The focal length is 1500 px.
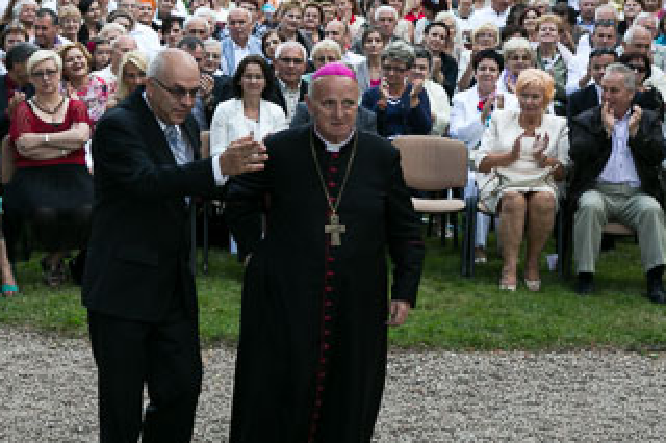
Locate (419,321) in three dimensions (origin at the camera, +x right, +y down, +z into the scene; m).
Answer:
(0.51, 0.59, 9.01)

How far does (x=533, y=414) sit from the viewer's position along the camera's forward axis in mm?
7445

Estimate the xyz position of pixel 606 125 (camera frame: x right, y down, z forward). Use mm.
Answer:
(1813, -638, 10061)

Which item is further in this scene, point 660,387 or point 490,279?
point 490,279

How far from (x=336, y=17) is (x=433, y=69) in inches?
81.0

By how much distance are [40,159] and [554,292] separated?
3436 mm

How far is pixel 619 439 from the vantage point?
712cm

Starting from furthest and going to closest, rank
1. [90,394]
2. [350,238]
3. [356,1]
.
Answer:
1. [356,1]
2. [90,394]
3. [350,238]

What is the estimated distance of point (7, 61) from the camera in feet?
34.3

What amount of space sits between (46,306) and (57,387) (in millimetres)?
1557

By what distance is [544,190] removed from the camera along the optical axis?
10.0m

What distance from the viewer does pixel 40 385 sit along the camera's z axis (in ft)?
24.9

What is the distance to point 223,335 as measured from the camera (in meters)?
8.51

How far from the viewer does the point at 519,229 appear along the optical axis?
32.8 feet

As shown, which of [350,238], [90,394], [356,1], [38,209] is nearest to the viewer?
[350,238]

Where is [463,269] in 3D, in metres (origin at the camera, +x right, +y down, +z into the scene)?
(0.88, 0.32, 10.33)

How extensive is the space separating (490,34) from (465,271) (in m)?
2.52

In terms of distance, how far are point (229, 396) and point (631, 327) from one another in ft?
9.04

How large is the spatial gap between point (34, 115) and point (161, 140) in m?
3.87

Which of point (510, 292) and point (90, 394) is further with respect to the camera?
point (510, 292)

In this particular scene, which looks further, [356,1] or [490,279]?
[356,1]

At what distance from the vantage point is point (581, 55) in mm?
13291

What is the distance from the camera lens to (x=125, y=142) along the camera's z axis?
18.5ft
